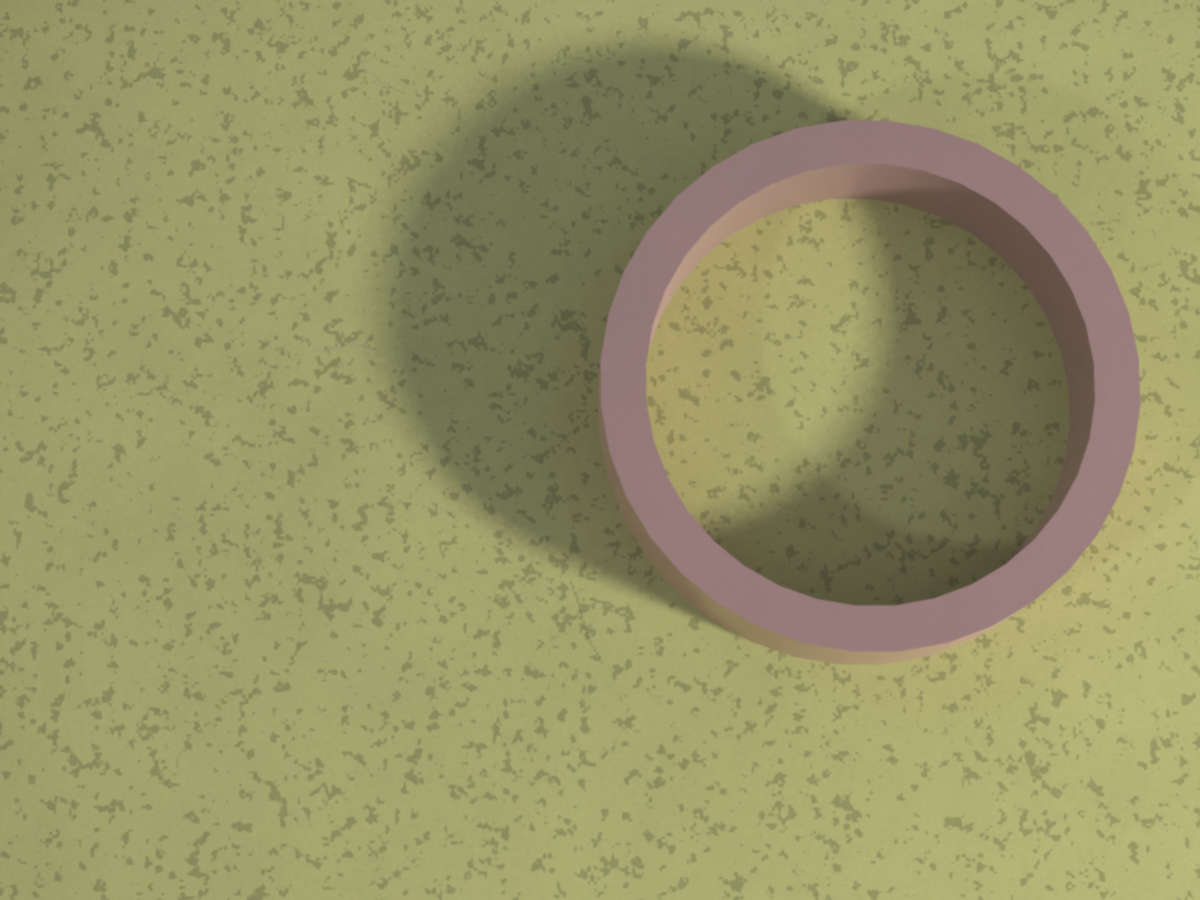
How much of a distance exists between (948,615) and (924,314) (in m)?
0.061

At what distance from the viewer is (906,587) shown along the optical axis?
51.0 centimetres

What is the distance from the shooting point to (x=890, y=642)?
48.4 centimetres

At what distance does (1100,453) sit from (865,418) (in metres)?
0.045

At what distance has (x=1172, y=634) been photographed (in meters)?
0.509

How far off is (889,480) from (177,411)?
126 mm

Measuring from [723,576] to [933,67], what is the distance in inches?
4.18

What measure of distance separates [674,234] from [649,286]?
1.0 cm

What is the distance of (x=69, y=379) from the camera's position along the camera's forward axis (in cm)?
51.3

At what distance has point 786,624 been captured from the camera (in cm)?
48.4

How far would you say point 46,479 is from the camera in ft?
1.673

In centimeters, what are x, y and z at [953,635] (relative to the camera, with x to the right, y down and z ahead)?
(5.9, 3.1, 48.4)

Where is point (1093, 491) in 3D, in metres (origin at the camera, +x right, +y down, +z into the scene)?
(0.083, 0.007, 0.489)

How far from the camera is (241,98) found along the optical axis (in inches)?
20.54

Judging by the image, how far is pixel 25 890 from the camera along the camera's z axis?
49.8 cm

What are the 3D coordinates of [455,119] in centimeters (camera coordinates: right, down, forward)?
(-2.6, -5.9, 52.2)

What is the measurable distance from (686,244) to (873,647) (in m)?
0.075

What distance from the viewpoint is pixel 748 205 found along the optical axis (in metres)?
0.503
